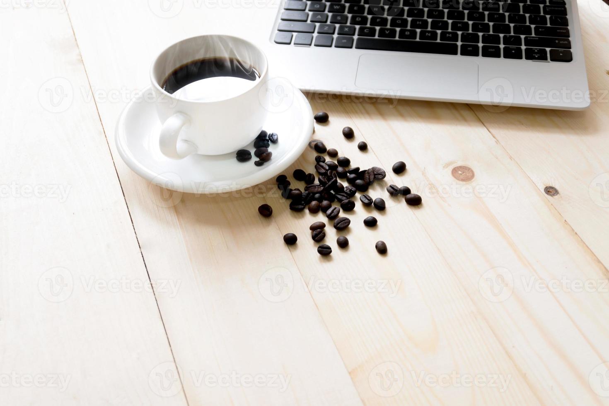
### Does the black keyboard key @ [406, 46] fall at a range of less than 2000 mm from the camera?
yes

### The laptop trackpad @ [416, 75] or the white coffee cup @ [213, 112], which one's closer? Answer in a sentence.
In the comparison between the white coffee cup @ [213, 112] and the laptop trackpad @ [416, 75], the closer to the camera is the white coffee cup.

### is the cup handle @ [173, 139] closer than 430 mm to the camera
no

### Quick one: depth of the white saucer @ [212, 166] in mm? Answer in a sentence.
The distance between the lens and the white saucer @ [212, 166] is 653 mm.

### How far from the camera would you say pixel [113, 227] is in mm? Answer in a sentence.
From where the picture was taken, pixel [113, 227] is about 635 mm away.

